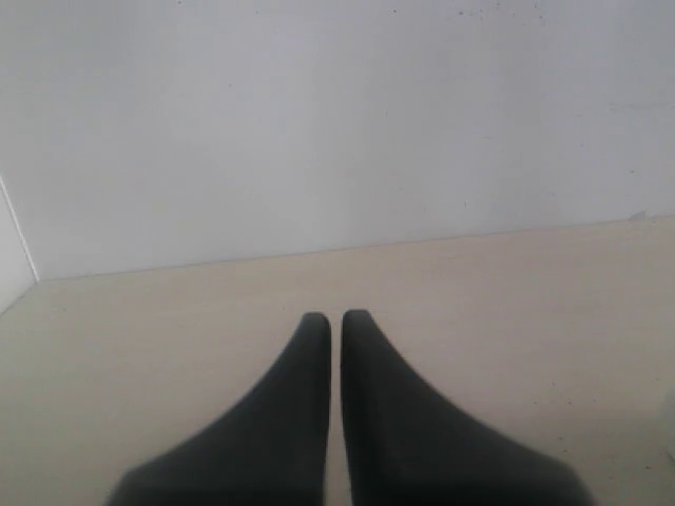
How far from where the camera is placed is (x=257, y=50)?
23.00 inches

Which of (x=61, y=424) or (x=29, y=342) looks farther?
(x=29, y=342)

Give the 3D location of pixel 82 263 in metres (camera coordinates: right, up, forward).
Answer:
(-0.336, -0.044, 0.697)

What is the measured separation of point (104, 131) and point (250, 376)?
35.4 cm

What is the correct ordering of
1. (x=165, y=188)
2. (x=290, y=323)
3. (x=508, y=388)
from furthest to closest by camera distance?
(x=165, y=188) → (x=290, y=323) → (x=508, y=388)

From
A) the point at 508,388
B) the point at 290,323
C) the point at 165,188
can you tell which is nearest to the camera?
the point at 508,388

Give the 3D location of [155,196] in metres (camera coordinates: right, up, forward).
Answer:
(-0.227, 0.042, 0.659)

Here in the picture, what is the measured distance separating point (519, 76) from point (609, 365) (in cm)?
33.1

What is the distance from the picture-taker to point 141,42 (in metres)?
0.580

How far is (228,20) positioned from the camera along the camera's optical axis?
57.1 centimetres

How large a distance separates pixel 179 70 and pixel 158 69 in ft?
0.077

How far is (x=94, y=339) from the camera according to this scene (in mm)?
547

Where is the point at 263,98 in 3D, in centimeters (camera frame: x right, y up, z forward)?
(-8.4, 15.3, 60.7)

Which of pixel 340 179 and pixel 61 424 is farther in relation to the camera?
pixel 340 179

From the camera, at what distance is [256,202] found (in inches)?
26.17

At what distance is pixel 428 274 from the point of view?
0.610 meters

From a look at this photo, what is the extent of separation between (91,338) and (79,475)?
194 mm

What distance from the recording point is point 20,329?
0.581m

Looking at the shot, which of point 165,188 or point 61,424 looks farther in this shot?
point 165,188

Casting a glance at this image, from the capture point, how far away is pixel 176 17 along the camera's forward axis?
56.9 cm

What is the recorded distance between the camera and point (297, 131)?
62.5cm

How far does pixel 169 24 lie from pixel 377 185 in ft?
0.984

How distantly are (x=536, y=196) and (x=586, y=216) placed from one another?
0.246ft
